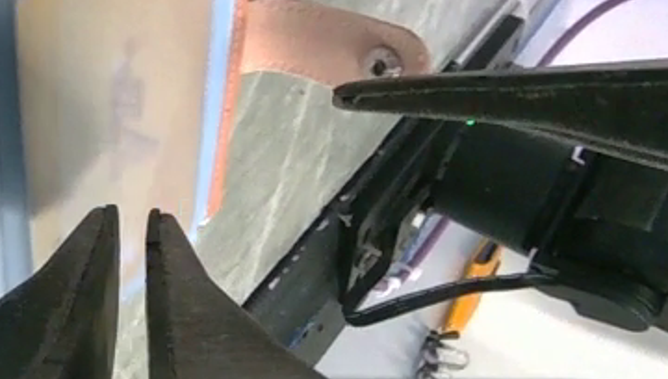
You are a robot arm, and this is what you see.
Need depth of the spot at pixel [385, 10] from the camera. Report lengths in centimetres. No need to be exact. 30
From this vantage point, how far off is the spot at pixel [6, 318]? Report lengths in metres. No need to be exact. 0.09
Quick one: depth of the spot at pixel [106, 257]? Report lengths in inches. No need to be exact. 4
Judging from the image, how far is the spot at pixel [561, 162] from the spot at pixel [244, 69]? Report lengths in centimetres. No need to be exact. 24
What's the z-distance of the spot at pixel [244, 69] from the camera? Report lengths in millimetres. 214
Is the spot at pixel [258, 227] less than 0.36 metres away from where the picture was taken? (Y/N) Y
